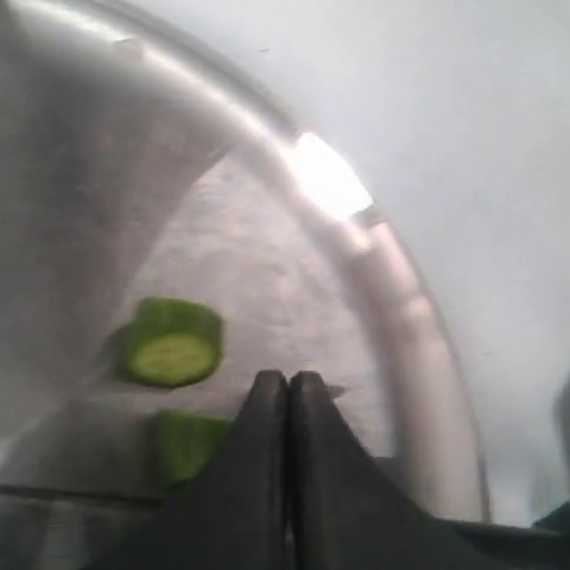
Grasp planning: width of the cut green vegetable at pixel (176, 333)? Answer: 2.4 cm.
